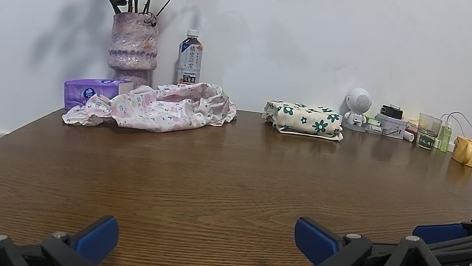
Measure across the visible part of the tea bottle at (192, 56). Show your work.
Physical size ≈ 6.1 cm
Edge pixels: (178, 55), (201, 58)
Size in the image = sqrt((201 - 178)^2 + (58 - 55)^2) = 23 px
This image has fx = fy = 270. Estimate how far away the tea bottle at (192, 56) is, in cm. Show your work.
Distance from the camera = focal length * physical size / size in the image = 270 * 6.1 / 23 = 71.6 cm
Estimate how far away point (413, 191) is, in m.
0.341
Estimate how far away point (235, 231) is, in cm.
22.1
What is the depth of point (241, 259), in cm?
18.8
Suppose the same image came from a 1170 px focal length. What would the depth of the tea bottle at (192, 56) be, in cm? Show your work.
Distance from the camera = focal length * physical size / size in the image = 1170 * 6.1 / 23 = 310.3 cm
